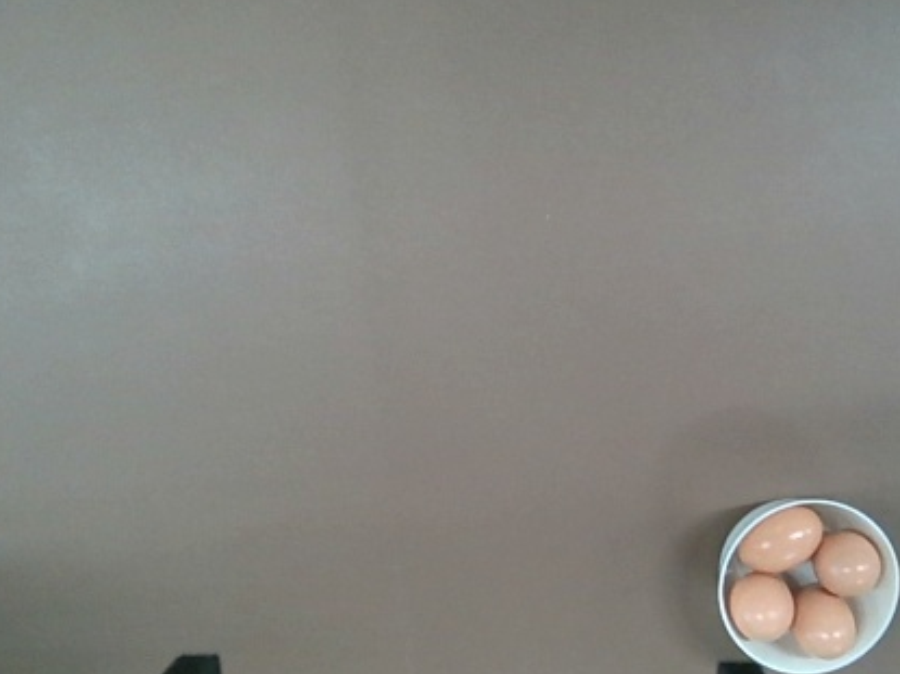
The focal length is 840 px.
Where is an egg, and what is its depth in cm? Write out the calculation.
Position in the image: (783, 538)
Opposite edges: (743, 560), (820, 522)
Span in pixels = √((820 − 743)² + (560 − 522)²) = 86 px
Actual span ≈ 5.5 cm
Depth = focal length × actual span ÷ span in pixels = 840 × 5.5 ÷ 86 = 53.7 cm
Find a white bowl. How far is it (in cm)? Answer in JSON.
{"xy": [877, 607], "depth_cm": 55.0}
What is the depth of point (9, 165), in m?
0.539
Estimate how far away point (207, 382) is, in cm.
55.8
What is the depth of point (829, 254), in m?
0.555
